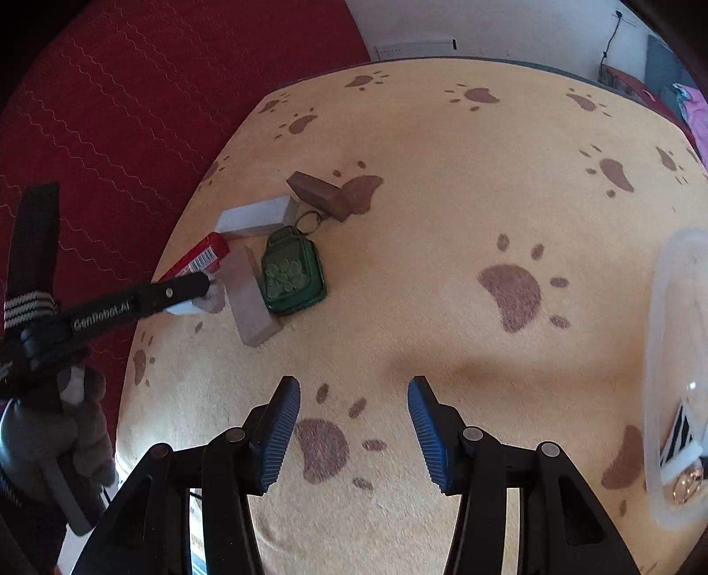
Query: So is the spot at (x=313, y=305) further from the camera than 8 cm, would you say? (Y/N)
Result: Y
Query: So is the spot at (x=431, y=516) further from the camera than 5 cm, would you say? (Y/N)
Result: Y
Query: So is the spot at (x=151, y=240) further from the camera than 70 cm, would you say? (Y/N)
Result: N
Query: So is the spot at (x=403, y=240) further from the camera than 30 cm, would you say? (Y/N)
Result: N
